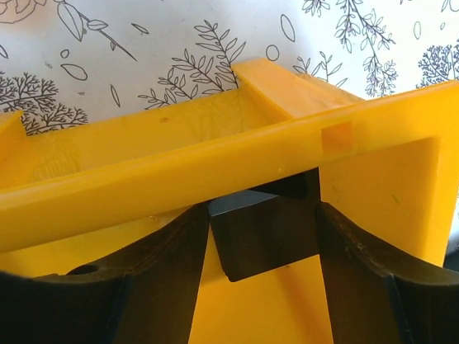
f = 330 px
Relative to where the yellow plastic bin at x=87, y=190 is, is the fern-printed table cover at x=103, y=41 closer to the lens or farther from it?
Farther
In the image, going from the yellow plastic bin at x=87, y=190 to the fern-printed table cover at x=103, y=41, is the direction up or down?
Up
Seen in this image, does the gripper lie left or right of the yellow plastic bin at x=87, y=190?
Right
Is the fern-printed table cover at x=103, y=41 located left of the jaws in this frame? Answer yes or no.
Yes
